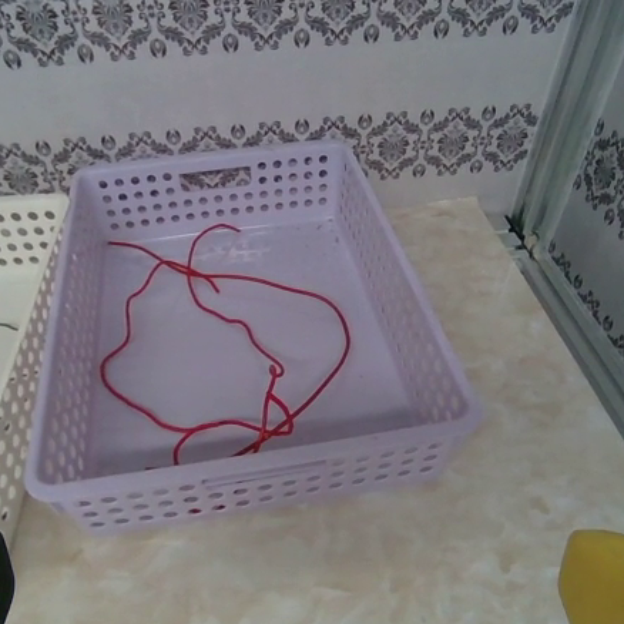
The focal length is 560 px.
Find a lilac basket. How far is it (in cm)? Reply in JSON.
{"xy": [398, 328], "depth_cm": 42.5}
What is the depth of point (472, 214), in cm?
58.4
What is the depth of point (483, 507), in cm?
36.4
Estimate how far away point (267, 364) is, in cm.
45.0
